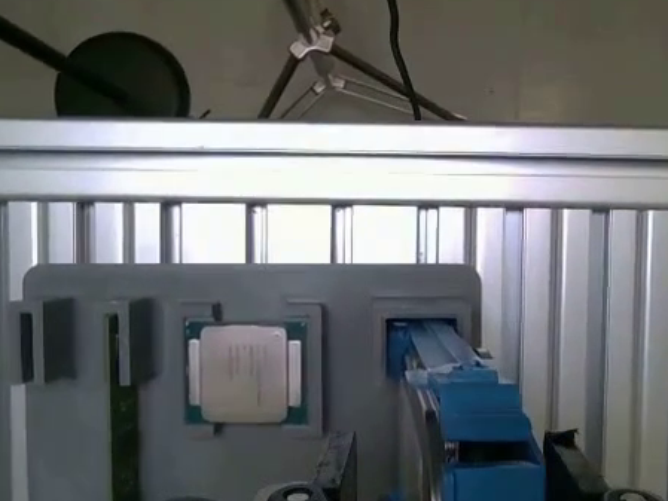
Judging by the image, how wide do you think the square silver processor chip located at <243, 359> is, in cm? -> 3.9
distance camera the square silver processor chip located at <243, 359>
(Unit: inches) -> 10.1
